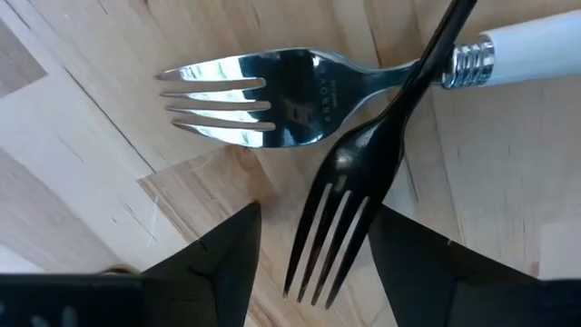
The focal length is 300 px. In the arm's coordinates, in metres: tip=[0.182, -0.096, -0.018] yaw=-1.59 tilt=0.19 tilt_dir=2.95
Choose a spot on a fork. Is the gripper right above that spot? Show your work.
Fork: pixel (291, 91)
Going straight down, the gripper lands at: (319, 217)
Offset right in the image: about -0.009 m
Offset up in the image: about 0.051 m
Image right, in the arm's axes = (cos(yaw), sin(yaw)) = (cos(-1.59), sin(-1.59)) = (-0.019, -1.000)
Image up, in the arm's axes = (-sin(yaw), cos(yaw)) = (1.000, -0.019)
Move = offset right * image right + offset up * image up = -0.009 * (-0.019, -1.000) + 0.051 * (1.000, -0.019) = (0.051, 0.008) m
New position = tip + move = (0.182, -0.096) + (0.051, 0.008) = (0.233, -0.088) m
Distance to move = sqrt(0.051^2 + 0.008^2) = 0.052 m
Lined up (within 0.02 m)? 0.052 >= 0.02, so no
